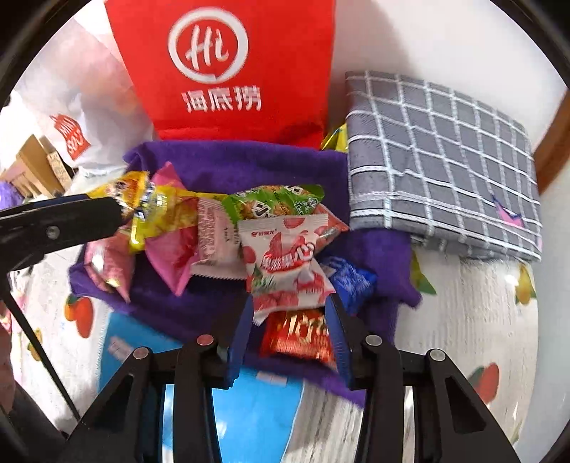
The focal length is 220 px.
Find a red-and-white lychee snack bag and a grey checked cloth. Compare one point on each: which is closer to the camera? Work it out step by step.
Red-and-white lychee snack bag: pixel (285, 279), depth ≈ 15.1 cm
Grey checked cloth: pixel (434, 158), depth ≈ 18.7 cm
Comparison: 15.1 < 18.7
Closer: red-and-white lychee snack bag
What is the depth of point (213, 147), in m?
0.234
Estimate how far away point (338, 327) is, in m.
0.088
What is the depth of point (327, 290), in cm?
15.2
